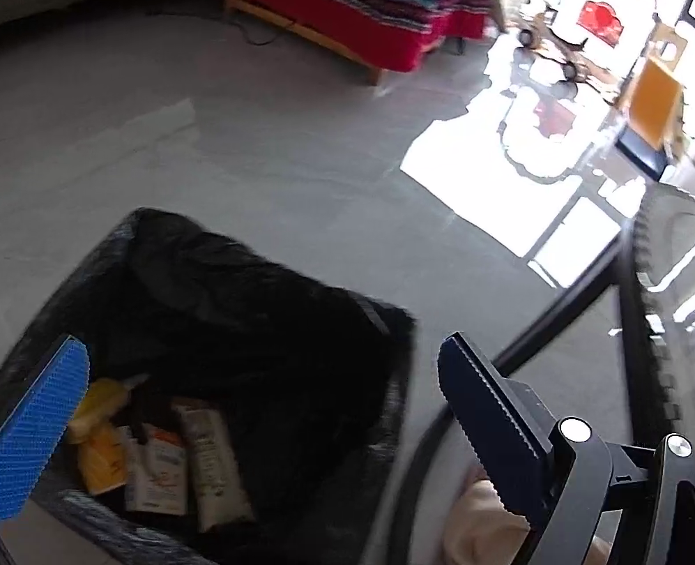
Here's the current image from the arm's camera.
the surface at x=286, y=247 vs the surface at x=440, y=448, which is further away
the surface at x=286, y=247

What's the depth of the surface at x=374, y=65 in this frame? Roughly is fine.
approx. 1186mm

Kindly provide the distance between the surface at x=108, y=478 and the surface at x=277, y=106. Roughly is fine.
approx. 935mm

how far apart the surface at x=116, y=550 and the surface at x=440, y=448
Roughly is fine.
approx. 482mm

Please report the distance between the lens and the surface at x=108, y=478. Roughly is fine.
approx. 372mm

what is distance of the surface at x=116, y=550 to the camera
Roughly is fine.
approx. 221mm

